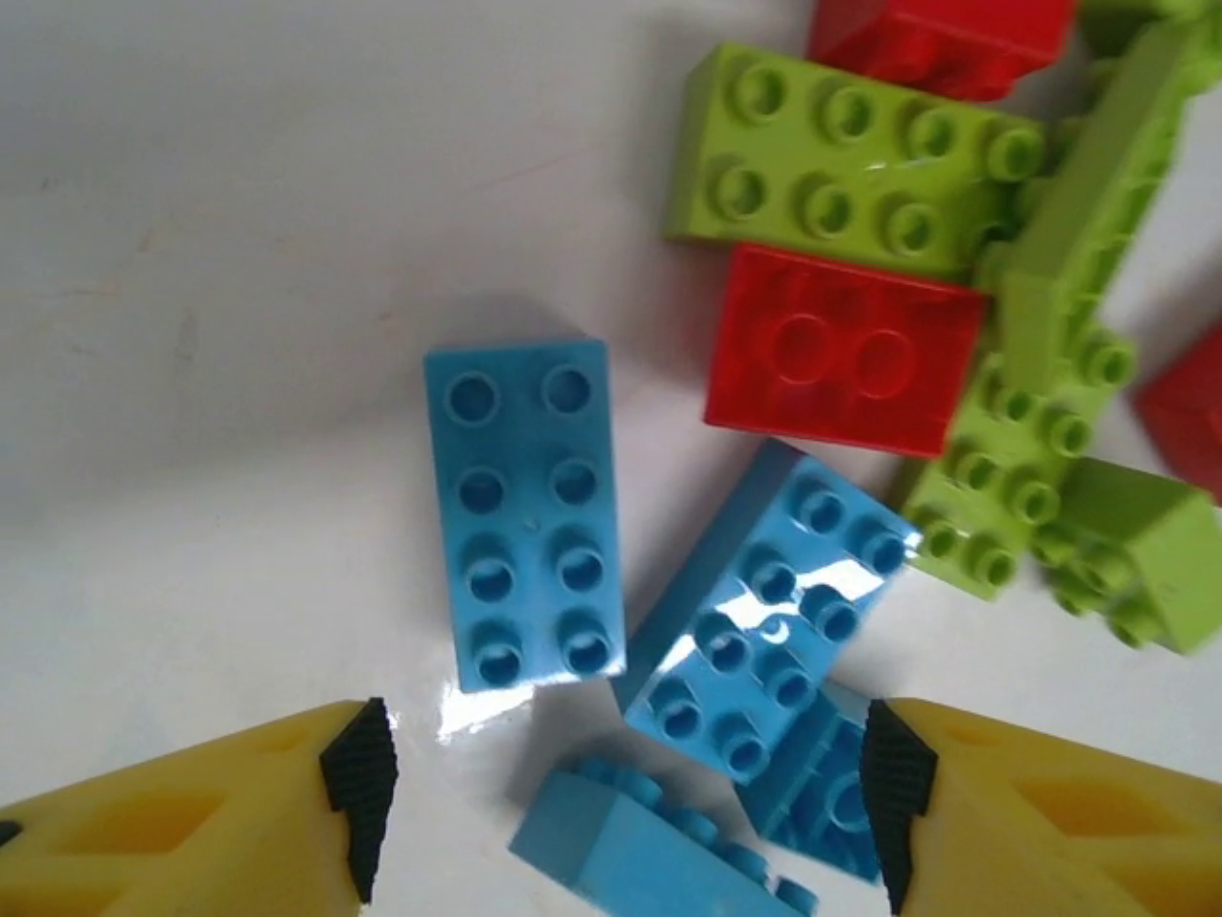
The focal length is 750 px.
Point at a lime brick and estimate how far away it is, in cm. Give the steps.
Pixel: (804, 157)
Opposite edges: (844, 260), (872, 80)
Span in pixels = √((872 - 844)² + (260 - 80)²) = 182 px
Actual span ≈ 3.0 cm
Depth = focal length × actual span / span in pixels = 750 × 3.0 / 182 = 12.4 cm
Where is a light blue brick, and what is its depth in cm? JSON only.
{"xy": [600, 831], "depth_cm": 13.7}
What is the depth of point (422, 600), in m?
0.153
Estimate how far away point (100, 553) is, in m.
0.140
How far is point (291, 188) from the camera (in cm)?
13.3
